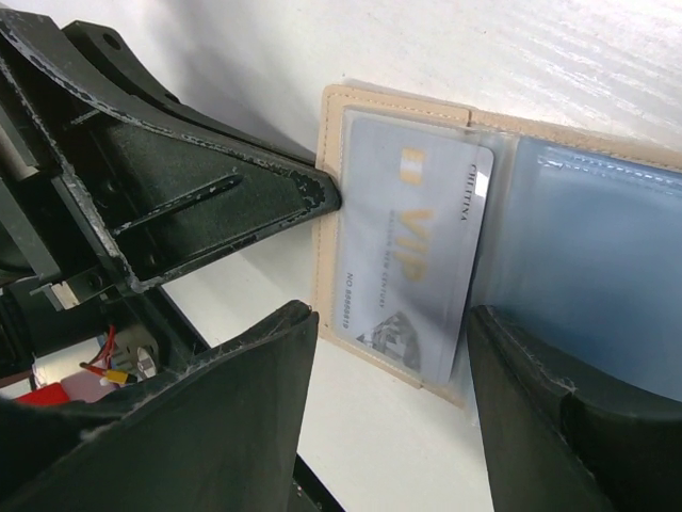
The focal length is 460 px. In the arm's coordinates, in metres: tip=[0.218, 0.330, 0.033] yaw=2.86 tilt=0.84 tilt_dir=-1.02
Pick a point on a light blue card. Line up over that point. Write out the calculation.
Light blue card: pixel (411, 248)
Where the gripper would land: (423, 292)
Error right in the image ≈ -0.006 m
Error up in the image ≈ 0.015 m
Image right, in the arm's axes = (cos(yaw), sin(yaw)) = (cos(2.86), sin(2.86)) = (-0.961, 0.278)
Image up, in the arm's axes = (-sin(yaw), cos(yaw)) = (-0.278, -0.961)
Move = error right · image right + error up · image up = -0.006 · (-0.961, 0.278) + 0.015 · (-0.278, -0.961) = (0.002, -0.016) m
Goal = tip + move = (0.218, 0.330) + (0.002, -0.016) = (0.220, 0.314) m
Distance to move = √(0.002² + (-0.016)²) = 0.016 m
Lined up before moving (within 0.02 m)? 0.016 < 0.02, so yes
